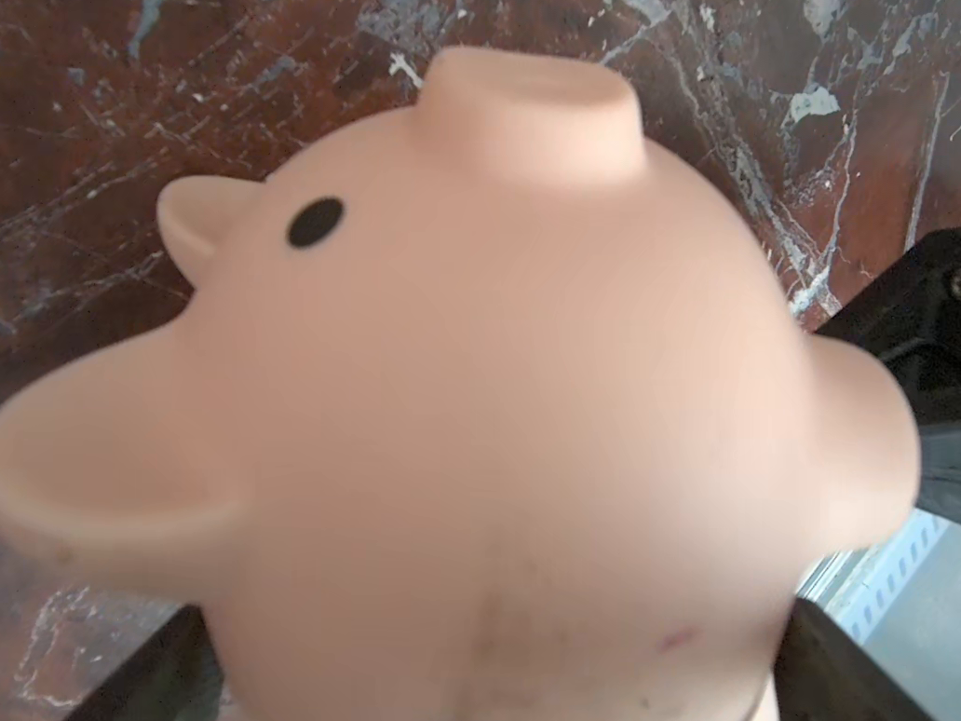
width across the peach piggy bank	12 cm
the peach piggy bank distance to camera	6 cm
